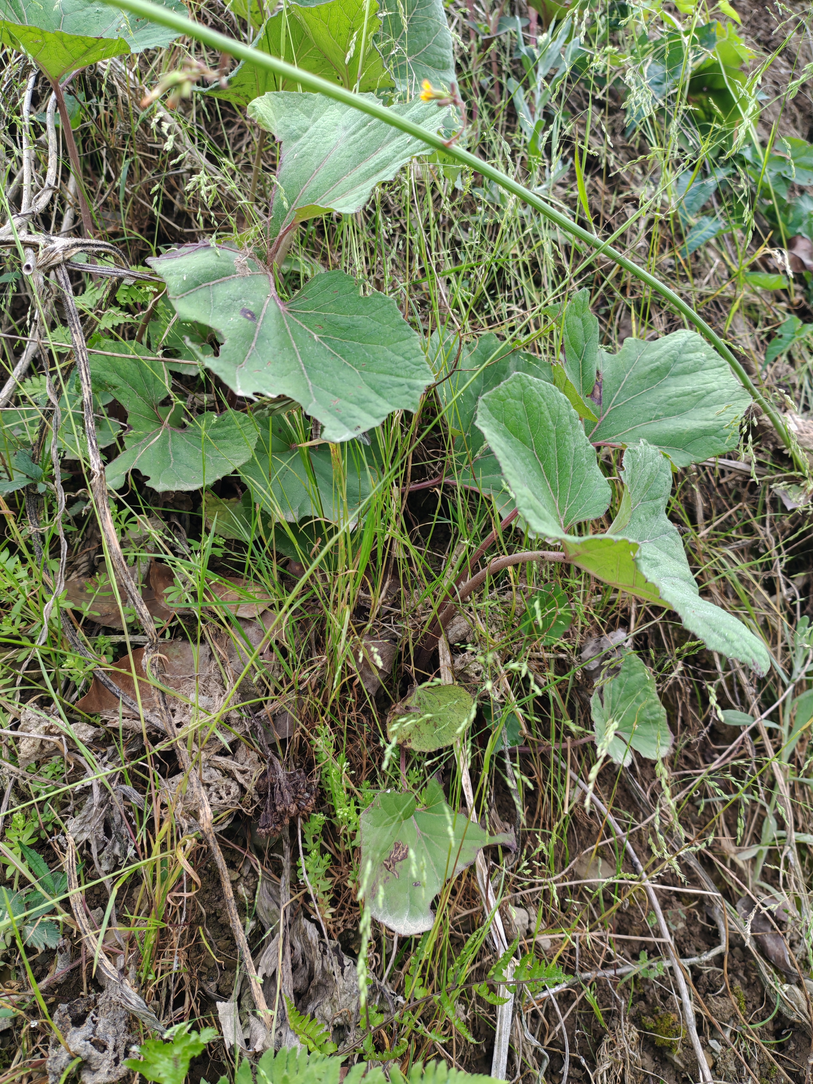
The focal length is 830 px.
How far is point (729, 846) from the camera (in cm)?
60.5
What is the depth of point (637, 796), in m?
0.592
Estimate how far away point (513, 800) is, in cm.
54.7
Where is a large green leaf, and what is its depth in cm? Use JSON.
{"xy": [584, 495], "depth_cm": 46.8}
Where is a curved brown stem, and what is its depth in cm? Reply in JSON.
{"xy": [153, 643], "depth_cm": 47.7}
